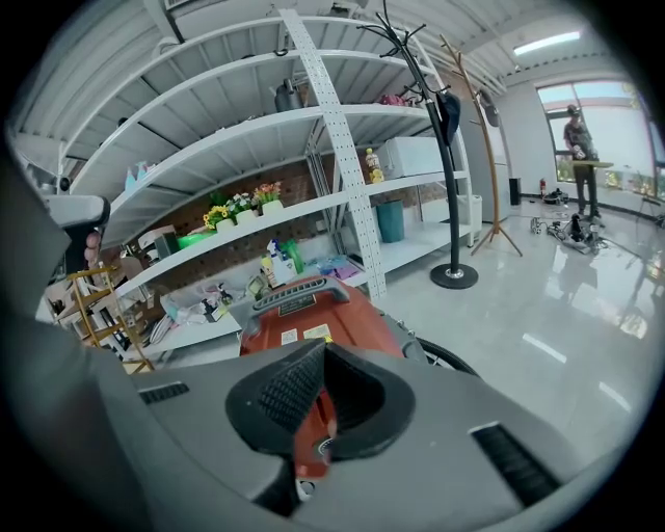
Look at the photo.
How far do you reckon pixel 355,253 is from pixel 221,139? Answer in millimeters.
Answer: Around 1048 millimeters, point to point.
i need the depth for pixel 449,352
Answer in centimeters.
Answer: About 39.0 centimeters from the camera.
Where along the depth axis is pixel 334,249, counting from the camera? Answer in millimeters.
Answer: Estimated at 1394 millimeters.
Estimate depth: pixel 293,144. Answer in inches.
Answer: The depth is 32.6 inches.
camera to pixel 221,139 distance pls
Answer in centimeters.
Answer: 46.6 centimeters from the camera.
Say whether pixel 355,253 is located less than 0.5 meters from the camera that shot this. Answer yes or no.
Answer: No.
